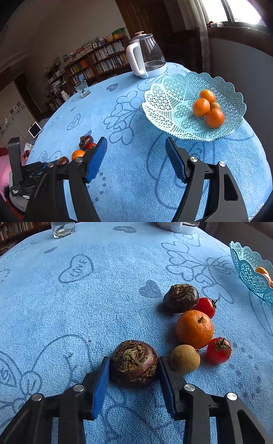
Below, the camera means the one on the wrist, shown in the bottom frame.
Prompt: whats closer to the camera the small tan fruit at pixel [185, 358] or point [174, 306]
A) the small tan fruit at pixel [185, 358]
B) point [174, 306]
Response: A

Prompt: Give the depth of the basket at pixel [253, 279] relative to the camera.
A) 28.9 cm
B) 18.2 cm
C) 7.2 cm
D) 11.4 cm
Response: B

Prompt: 8 cm — is the dark brown mangosteen at pixel [134, 362] closer than that to the camera?
A) Yes
B) No
Response: B

Prompt: hey which is further back, point [23, 368] or point [63, 238]
A) point [23, 368]
B) point [63, 238]
Response: B

